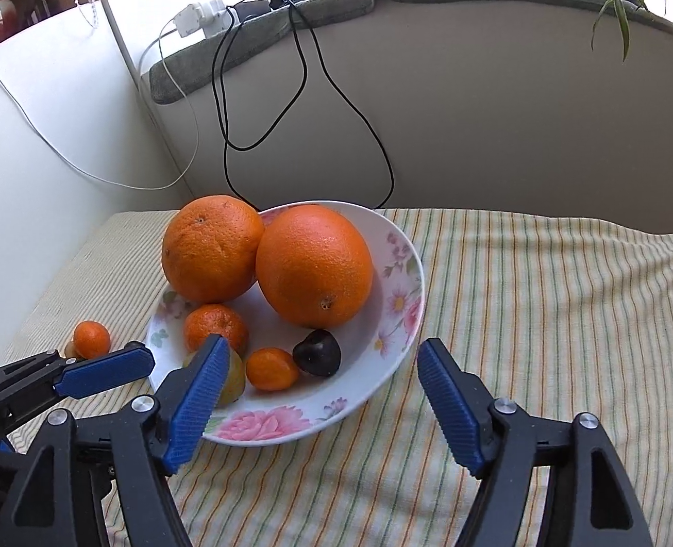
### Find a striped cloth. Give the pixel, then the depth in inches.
[550, 304], 6.4 inches

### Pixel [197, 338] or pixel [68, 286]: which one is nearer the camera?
Pixel [197, 338]

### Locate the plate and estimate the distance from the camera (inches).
[267, 422], 5.4 inches

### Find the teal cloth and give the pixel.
This image doesn't seem to have a teal cloth in it.

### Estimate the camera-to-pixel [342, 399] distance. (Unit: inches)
5.2 inches

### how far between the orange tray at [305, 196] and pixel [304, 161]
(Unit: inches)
I can't answer that: there isn't an orange tray in the photo.

